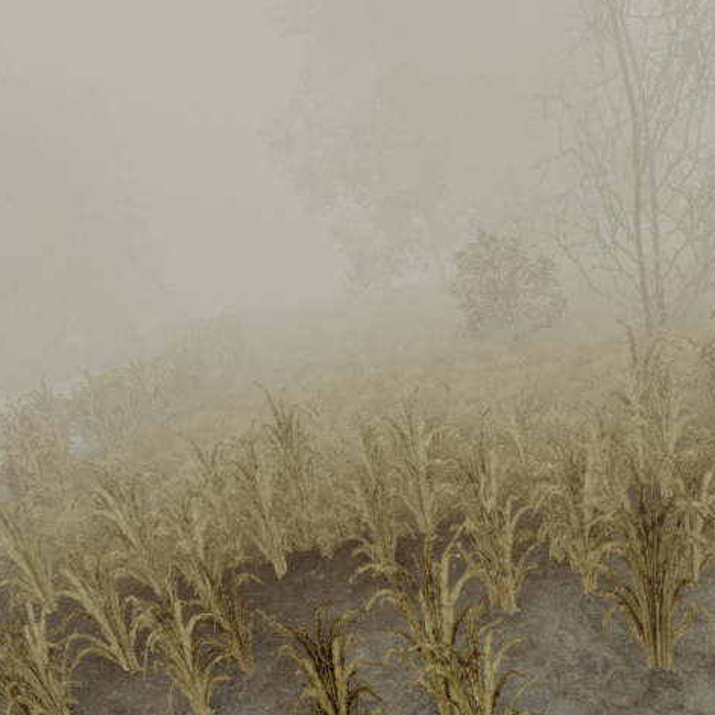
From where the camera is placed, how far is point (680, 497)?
2.94 meters

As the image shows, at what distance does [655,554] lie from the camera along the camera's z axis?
127 inches

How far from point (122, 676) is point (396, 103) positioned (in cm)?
2344

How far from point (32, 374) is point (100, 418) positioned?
1811cm

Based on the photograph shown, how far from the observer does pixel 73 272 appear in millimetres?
29604

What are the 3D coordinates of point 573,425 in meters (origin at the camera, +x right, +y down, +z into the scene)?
(3.15, 1.01, 6.87)

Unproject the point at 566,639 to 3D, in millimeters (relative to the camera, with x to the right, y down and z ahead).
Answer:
(1765, 2381, 3889)

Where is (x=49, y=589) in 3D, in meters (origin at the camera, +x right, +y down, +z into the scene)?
(-3.63, 2.77, 5.84)

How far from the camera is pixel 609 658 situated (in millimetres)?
3636

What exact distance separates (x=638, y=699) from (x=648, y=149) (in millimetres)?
9681

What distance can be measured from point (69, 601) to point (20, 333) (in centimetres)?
3433

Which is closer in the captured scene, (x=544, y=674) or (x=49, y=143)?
(x=544, y=674)

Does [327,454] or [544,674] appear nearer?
[544,674]

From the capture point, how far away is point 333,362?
50.2ft

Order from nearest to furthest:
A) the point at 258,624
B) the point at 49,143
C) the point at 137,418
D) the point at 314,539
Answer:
the point at 258,624
the point at 314,539
the point at 137,418
the point at 49,143

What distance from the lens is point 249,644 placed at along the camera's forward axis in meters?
4.35

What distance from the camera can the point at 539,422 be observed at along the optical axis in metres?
7.25

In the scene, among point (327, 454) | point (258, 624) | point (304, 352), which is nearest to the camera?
point (258, 624)

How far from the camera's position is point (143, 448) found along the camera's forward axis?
9825mm

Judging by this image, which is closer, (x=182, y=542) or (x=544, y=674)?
(x=544, y=674)
